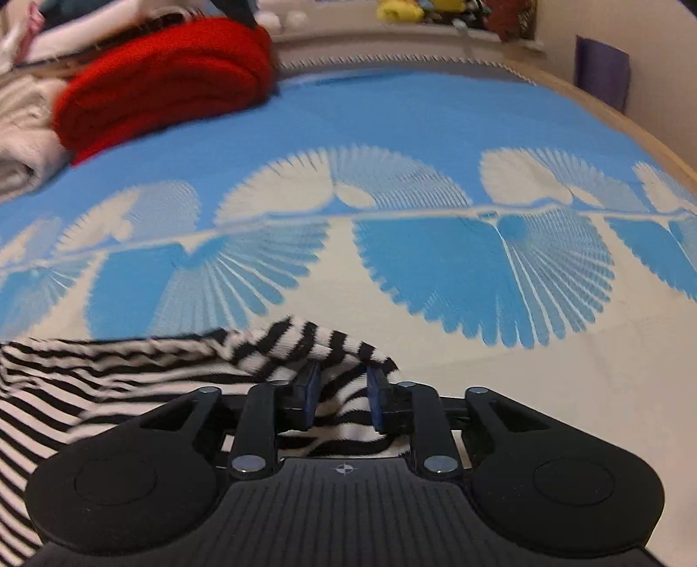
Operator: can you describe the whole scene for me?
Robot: a black two-fingered gripper is in the foreground, right by a piece of black and white striped fabric. the fabric lies on what looks like a bed covered in a blue and cream cloth with a fan-like pattern. farther back there's a red folded or rolled textile near some whitish ones, plus a ledge with a few colorful items on it.
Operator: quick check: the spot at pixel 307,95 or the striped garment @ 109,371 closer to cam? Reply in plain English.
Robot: It's the striped garment @ 109,371.
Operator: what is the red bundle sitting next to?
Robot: it's next to some whitish folded or rolled textiles at the left edge.
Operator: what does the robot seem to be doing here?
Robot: it looks like the gripper is handling or about to grab some black and white striped fabric, though it's not clear what comes next.
